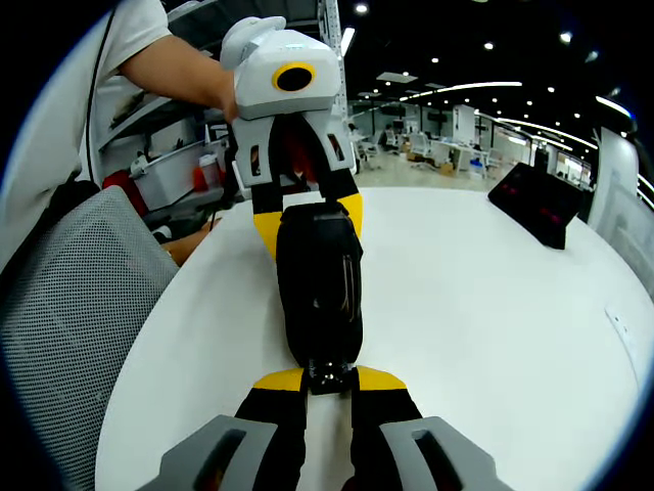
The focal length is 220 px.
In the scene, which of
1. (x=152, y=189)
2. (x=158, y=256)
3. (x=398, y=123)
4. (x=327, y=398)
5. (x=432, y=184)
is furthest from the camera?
(x=398, y=123)

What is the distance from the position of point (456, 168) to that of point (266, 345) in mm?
4649

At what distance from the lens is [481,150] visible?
141.82 inches

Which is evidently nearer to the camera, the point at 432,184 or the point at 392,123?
the point at 432,184

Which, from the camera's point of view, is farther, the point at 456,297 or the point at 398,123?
the point at 398,123

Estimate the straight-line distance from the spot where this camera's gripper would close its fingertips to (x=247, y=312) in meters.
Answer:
0.089

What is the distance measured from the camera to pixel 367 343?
0.142 meters

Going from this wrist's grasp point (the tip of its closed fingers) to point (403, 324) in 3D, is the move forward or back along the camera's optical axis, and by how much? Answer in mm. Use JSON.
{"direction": "forward", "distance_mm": 28}

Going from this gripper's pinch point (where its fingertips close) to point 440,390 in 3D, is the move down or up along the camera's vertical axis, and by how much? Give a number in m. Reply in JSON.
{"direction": "down", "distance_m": 0.020}

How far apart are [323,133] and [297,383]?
0.165 m

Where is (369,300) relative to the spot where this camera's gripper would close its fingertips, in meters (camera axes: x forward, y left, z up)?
(0.053, -0.029, 0.028)

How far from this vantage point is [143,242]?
20.2cm

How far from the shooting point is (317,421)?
0.320ft

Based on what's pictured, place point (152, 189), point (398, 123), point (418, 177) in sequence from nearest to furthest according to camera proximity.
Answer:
point (152, 189), point (418, 177), point (398, 123)

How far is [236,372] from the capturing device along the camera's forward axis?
124 millimetres

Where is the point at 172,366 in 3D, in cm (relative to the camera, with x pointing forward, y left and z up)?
(12.0, 12.3, -8.3)

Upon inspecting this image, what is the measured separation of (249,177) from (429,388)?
18.8cm

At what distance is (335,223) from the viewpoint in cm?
10.7

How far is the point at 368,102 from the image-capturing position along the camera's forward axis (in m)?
4.444

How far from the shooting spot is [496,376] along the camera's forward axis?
0.331ft

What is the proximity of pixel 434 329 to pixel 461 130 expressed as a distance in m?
6.008

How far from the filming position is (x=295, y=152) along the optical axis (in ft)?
0.557

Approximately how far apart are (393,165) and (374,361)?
439.7 cm

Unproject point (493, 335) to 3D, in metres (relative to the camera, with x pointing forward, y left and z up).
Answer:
(0.130, -0.132, -0.061)

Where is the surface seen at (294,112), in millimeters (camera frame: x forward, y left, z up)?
(137, 27, 114)

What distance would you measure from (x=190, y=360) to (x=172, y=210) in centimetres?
105.9

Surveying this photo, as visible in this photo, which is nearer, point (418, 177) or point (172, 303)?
point (172, 303)
